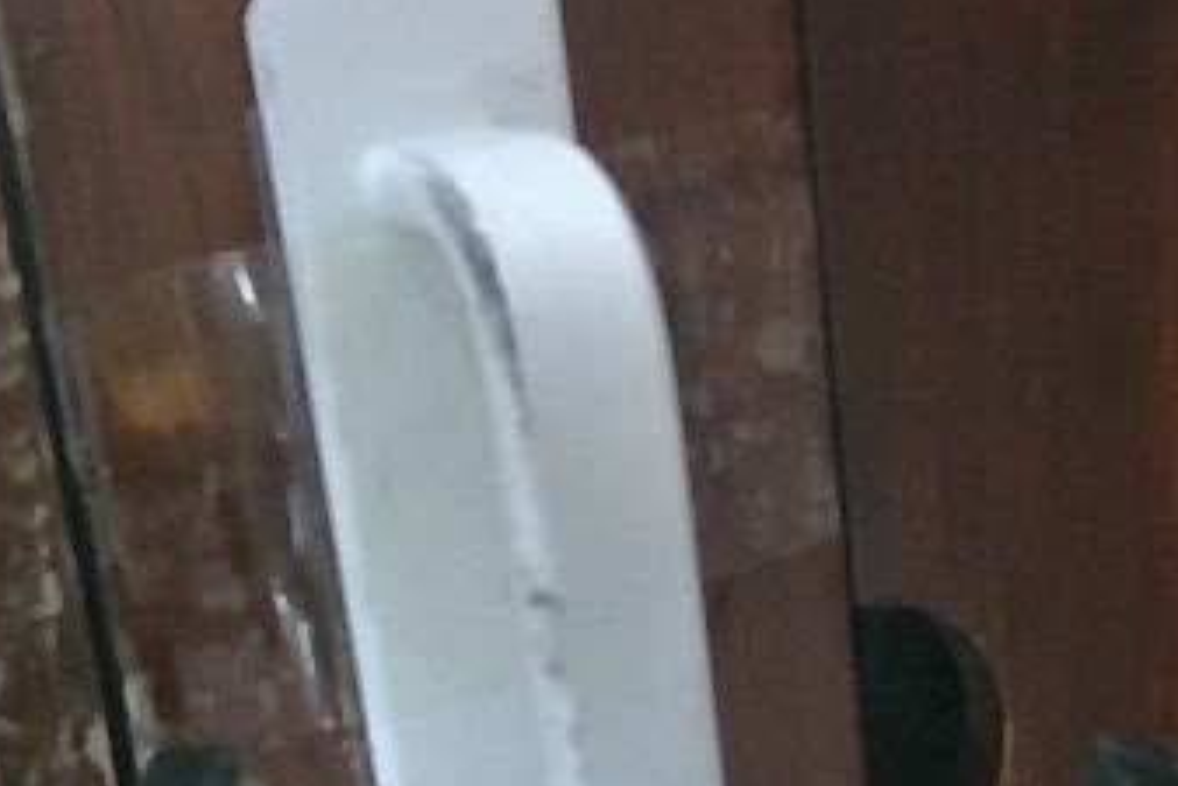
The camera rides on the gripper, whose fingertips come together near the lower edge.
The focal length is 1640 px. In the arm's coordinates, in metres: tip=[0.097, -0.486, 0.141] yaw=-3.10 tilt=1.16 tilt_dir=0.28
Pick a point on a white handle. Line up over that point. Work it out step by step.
White handle: at (477, 298)
Spot straight below the gripper: (655, 768)
Error right in the image: about 0.001 m
Error up in the image: about 0.053 m
Image right, in the arm's axes = (cos(yaw), sin(yaw)) = (cos(-3.10), sin(-3.10)) = (-0.999, -0.042)
Image up, in the arm's axes = (-sin(yaw), cos(yaw)) = (0.042, -0.999)
Move = error right * image right + error up * image up = 0.001 * (-0.999, -0.042) + 0.053 * (0.042, -0.999) = (0.001, -0.053) m
Target = tip + move = (0.097, -0.486) + (0.001, -0.053) = (0.098, -0.539) m
Distance to move = sqrt(0.001^2 + (-0.053)^2) = 0.053 m
Lined up before the move (within 0.02 m)? 0.053 >= 0.02, so no
